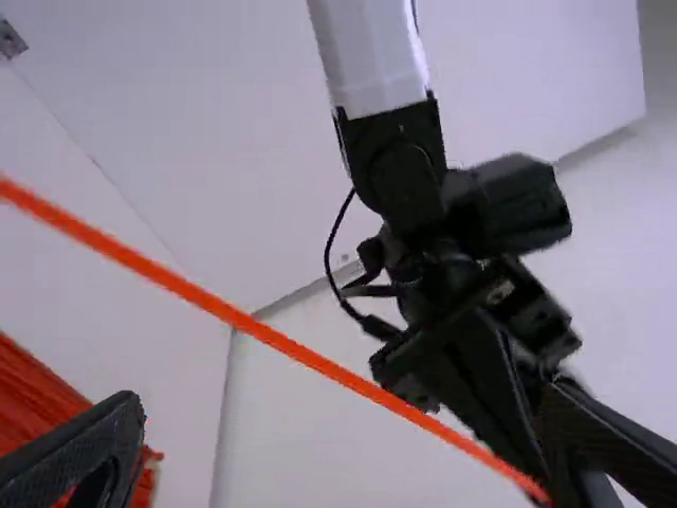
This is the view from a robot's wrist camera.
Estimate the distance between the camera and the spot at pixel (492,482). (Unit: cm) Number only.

48.6

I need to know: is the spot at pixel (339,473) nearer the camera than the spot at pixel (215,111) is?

yep

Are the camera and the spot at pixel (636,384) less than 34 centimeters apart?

nope

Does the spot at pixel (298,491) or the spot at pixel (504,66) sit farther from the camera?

spot at pixel (504,66)

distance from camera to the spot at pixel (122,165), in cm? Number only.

73.2

